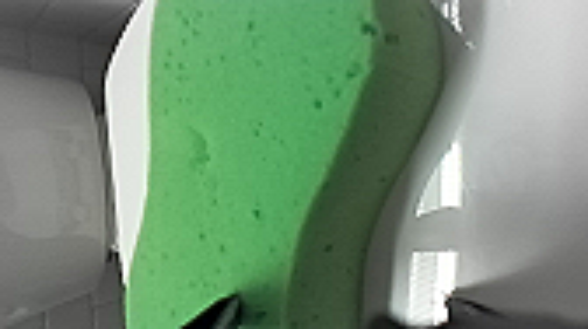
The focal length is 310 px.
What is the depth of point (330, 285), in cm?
12.1
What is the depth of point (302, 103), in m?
0.09
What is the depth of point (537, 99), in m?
0.10
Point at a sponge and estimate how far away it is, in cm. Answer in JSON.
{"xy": [257, 159], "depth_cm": 10.6}
